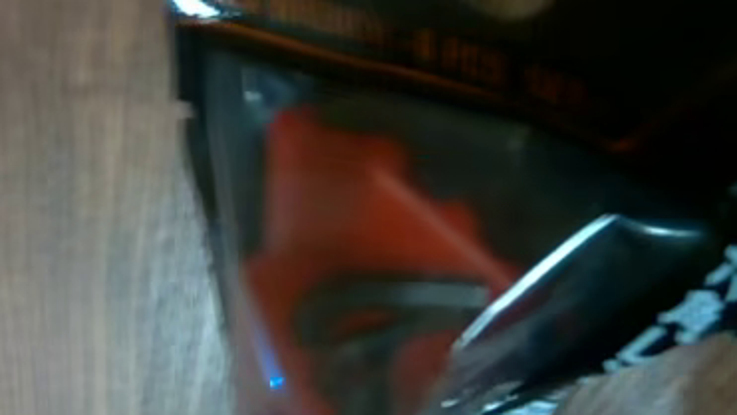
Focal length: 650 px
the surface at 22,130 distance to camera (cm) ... 10.5
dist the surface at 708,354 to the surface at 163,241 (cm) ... 8.2
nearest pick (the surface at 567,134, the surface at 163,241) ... surface at 567,134
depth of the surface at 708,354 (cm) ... 8.0
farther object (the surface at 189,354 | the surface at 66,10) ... surface at 189,354
